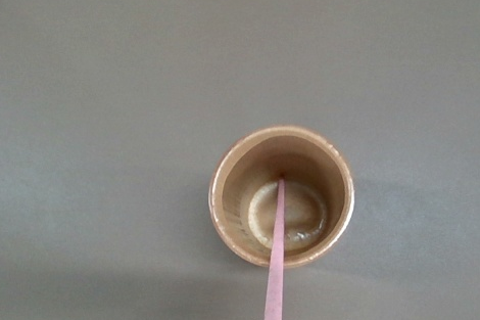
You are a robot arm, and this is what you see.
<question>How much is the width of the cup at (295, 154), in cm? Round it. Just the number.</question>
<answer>8</answer>
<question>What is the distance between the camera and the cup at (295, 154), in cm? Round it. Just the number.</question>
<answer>26</answer>
